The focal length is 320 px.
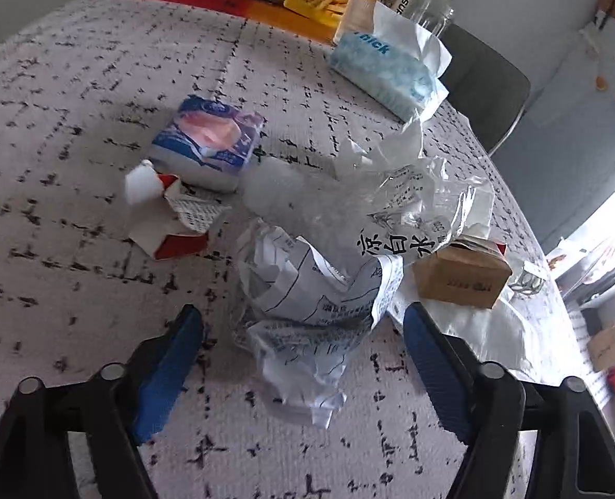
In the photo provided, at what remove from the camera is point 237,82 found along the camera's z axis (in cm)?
25.6

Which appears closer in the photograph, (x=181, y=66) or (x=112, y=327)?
(x=112, y=327)

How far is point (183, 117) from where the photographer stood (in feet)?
0.553

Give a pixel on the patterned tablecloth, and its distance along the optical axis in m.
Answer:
(41, 204), 0.121 m

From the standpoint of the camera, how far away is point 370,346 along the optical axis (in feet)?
0.525

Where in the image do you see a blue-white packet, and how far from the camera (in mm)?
[208,142], 164 mm

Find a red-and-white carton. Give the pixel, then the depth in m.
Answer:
(166,225), 0.143 m

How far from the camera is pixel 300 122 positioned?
25.5cm

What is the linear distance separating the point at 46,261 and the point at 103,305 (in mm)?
37

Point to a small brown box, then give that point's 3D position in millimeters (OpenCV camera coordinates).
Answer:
(462, 279), at (76, 16, 144)

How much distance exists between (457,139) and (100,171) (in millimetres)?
450

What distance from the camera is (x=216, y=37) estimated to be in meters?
0.303

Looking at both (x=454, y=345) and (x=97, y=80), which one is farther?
(x=97, y=80)

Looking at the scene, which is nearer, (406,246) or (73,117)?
(406,246)

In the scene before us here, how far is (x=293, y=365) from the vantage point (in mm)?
102

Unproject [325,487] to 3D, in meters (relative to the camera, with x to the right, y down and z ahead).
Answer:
(0.008, 0.103, 0.109)

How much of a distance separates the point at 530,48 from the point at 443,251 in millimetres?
1264

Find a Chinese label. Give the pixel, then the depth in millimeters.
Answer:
(379,209), 136 millimeters

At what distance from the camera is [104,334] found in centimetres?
10.9

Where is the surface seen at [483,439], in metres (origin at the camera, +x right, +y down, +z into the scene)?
(0.037, 0.041, 0.051)

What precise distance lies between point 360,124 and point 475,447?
0.977 ft

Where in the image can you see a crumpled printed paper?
(301, 308)

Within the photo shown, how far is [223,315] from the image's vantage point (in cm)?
13.8
